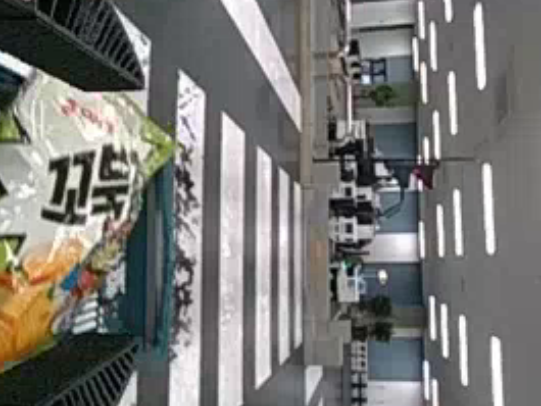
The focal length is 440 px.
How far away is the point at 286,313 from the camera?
5.261 m

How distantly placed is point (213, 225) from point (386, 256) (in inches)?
455.18

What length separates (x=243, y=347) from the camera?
3603 millimetres

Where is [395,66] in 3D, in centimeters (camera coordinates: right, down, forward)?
(385.2, -422.0, 1343.9)

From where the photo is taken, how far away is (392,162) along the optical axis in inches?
245.22

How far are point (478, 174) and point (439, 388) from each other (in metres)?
6.326

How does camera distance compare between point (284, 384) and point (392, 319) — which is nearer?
point (284, 384)

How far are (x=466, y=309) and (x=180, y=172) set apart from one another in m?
6.601

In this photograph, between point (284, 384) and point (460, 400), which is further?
point (460, 400)

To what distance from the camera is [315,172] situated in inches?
261.41

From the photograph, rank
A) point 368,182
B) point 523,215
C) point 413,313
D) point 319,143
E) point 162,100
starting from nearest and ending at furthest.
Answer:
point 162,100, point 523,215, point 319,143, point 368,182, point 413,313

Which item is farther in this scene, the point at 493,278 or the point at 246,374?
the point at 493,278

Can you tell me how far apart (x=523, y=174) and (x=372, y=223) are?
518.6cm

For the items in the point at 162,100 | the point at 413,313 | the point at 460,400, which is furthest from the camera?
the point at 413,313

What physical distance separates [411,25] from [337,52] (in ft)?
25.484

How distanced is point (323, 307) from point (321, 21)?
4703mm

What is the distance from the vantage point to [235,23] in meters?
3.660

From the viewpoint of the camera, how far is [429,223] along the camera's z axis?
11.733m

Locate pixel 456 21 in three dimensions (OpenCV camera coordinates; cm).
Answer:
(345.2, -338.0, 799.2)

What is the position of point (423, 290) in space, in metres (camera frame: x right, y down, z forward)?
(4.743, 2.720, 13.292)

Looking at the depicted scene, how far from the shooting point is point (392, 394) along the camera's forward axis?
12920 millimetres

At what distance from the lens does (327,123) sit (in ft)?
27.031

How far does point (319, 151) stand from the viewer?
22.259 feet
